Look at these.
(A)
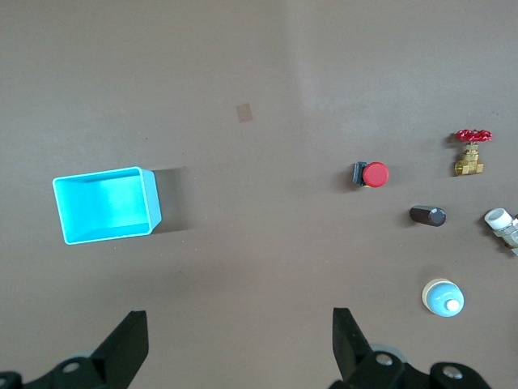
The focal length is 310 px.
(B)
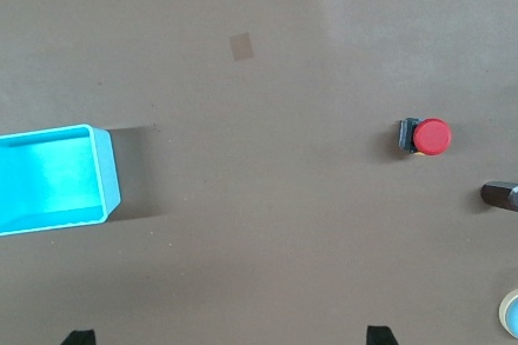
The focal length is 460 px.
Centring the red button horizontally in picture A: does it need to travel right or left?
left

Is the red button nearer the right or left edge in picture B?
right

